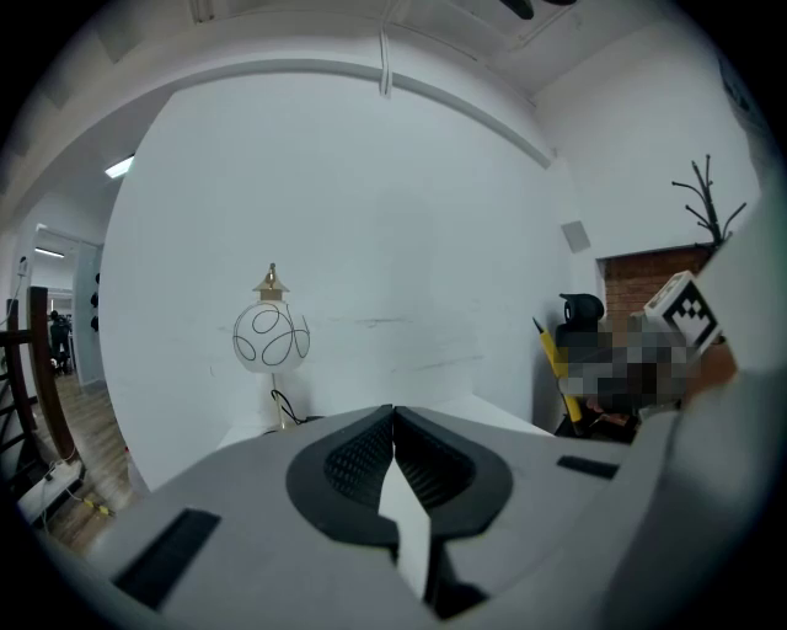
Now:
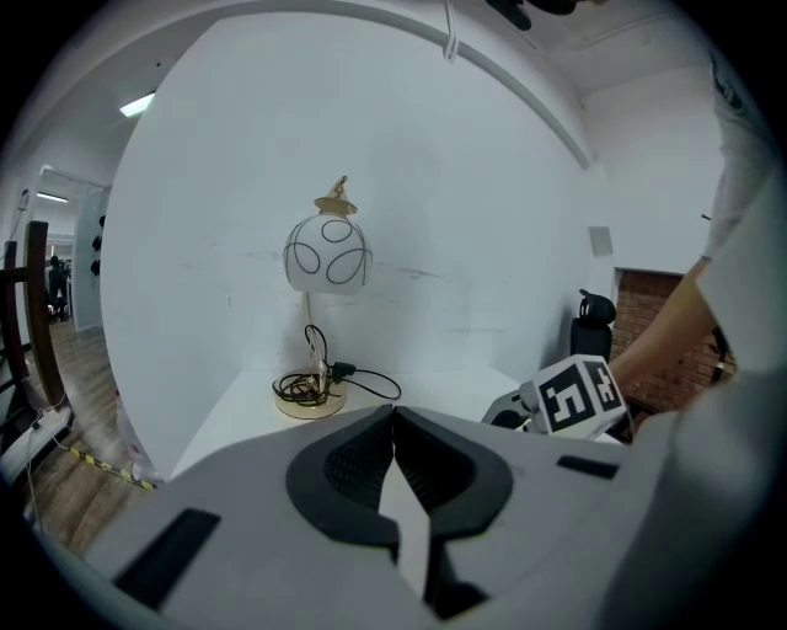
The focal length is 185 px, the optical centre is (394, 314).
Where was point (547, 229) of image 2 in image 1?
[513, 242]
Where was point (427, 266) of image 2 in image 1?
[383, 313]
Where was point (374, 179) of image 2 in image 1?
[319, 240]
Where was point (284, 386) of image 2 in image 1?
hidden
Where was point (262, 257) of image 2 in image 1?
[232, 329]
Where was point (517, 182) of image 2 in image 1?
[470, 204]
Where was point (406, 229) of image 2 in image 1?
[356, 282]
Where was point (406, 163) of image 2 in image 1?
[348, 217]
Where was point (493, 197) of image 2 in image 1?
[445, 227]
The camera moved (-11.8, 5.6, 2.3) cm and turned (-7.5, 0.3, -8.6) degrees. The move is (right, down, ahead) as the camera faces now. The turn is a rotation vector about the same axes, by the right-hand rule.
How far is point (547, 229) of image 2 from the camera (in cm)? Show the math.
Same point in image 1: (513, 242)
Lens distortion: too large to triangulate
Depth by eye ~ 66.6 cm
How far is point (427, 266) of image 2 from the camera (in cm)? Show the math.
Same point in image 1: (383, 313)
Lens distortion: small
With the camera's turn undone = (383, 313) rotated by (7.5, -0.3, 8.6) degrees = (384, 287)
Disparity in x = 384 - 427 = -43 px
Pixels from centre = 384 - 394 = -10 px
Depth = (focal length * move right - pixels from centre * move ahead) / disparity = (185 * (-11.8) - (-10) * 2.3) / (-43) = (-2183 - (-23)) / (-43) = -2160 / (-43) = 50.2 cm
